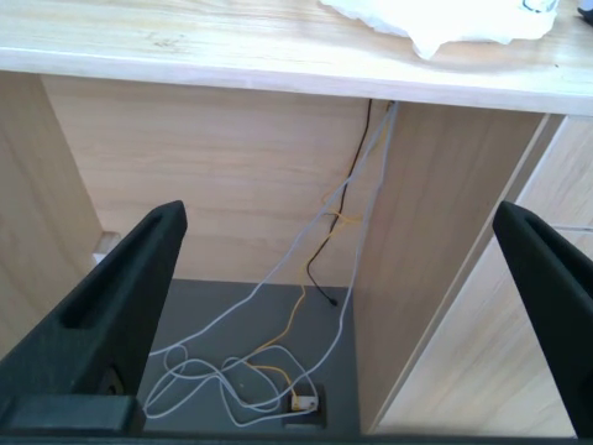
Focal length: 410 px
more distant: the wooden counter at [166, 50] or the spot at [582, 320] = The wooden counter at [166, 50].
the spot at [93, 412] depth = 6.6 centimeters.
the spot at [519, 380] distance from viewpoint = 67.6 centimeters.
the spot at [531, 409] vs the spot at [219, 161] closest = The spot at [531, 409].
